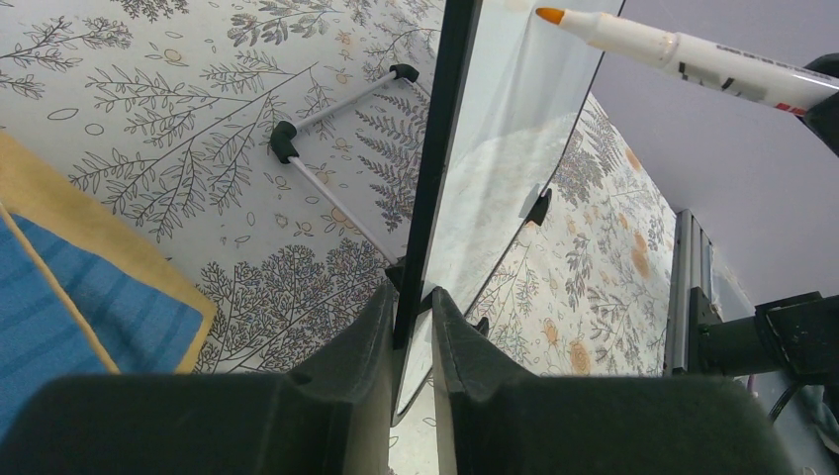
[request] Is the marker at (750, 76) at a distance of less than 200 mm from the tips of the gripper fingers? Yes or no?
[reply] yes
